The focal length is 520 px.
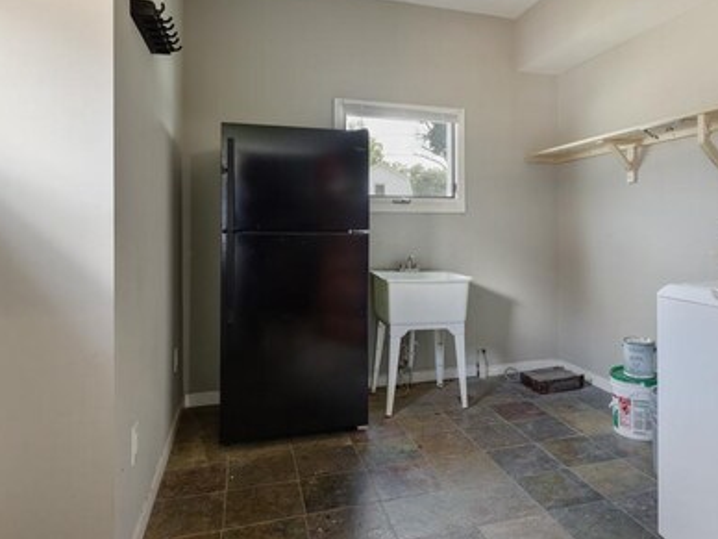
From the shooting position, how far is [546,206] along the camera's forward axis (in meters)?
3.70

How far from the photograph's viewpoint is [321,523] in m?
2.04

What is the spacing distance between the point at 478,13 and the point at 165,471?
330cm

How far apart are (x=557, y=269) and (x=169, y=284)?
8.52 feet

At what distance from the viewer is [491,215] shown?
361 cm

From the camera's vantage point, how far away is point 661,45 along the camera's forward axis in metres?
2.63

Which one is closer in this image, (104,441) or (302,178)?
(104,441)

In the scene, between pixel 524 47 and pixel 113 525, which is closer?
pixel 113 525

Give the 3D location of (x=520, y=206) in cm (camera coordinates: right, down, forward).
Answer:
(120, -47, 366)

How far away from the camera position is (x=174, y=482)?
2419 mm

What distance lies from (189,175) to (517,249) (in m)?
2.23

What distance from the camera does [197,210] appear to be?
3.27 meters

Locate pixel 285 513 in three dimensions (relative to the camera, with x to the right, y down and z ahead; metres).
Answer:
(-0.25, 0.91, 2.12)

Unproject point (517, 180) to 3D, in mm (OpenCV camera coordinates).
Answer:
(1168, -655, 3644)

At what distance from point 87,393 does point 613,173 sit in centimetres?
293

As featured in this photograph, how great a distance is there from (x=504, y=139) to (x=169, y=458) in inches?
110

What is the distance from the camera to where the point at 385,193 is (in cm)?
347

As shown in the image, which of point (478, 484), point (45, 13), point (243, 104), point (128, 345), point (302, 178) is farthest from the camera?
point (243, 104)

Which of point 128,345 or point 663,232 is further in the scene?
point 663,232

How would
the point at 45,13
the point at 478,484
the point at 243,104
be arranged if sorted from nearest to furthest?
1. the point at 45,13
2. the point at 478,484
3. the point at 243,104

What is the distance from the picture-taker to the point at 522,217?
12.0 feet

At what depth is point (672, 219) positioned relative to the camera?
103 inches

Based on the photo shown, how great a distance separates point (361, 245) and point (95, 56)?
151 centimetres
